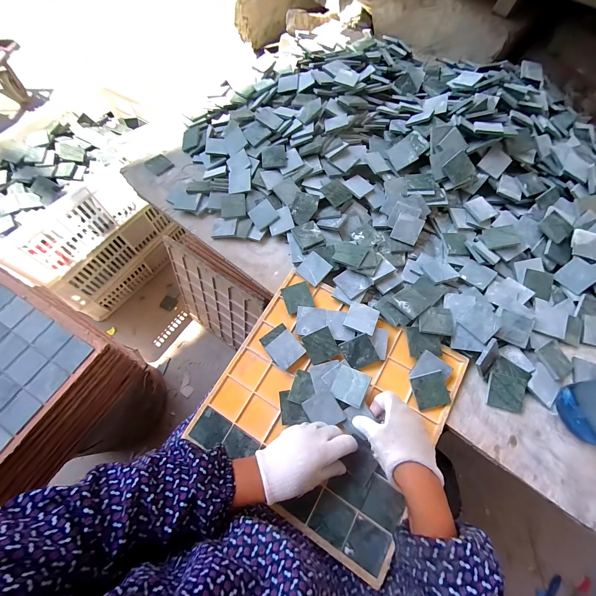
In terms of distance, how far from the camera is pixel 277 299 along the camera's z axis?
494 millimetres

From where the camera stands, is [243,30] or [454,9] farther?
[243,30]

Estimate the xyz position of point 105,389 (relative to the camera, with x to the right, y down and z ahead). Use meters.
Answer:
(-0.349, 0.166, 0.495)

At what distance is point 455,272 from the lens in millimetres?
481

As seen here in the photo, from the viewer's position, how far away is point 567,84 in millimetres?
761

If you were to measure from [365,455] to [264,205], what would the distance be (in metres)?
0.471

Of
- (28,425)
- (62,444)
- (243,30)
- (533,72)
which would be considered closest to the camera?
(28,425)

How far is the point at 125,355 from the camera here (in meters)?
0.506

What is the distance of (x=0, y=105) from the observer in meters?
1.096

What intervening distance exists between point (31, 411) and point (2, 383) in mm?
70

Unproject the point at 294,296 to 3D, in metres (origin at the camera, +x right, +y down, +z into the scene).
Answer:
(-0.006, -0.003, 0.485)

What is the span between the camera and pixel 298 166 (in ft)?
1.851

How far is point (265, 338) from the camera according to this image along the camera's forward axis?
46.3 cm

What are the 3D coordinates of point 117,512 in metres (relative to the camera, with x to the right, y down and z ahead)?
(-0.178, 0.212, 0.269)

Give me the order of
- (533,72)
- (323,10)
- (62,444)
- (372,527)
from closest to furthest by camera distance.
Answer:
(372,527) → (62,444) → (533,72) → (323,10)

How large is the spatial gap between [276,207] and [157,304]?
0.662 m

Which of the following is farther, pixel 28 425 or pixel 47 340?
pixel 47 340

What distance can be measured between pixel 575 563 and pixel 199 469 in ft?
3.494

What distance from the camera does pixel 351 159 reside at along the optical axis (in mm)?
558

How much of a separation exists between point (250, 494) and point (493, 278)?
0.503 metres

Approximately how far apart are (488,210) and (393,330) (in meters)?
0.321

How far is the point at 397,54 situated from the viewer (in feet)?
2.373

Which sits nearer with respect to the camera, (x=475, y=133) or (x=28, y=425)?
(x=28, y=425)
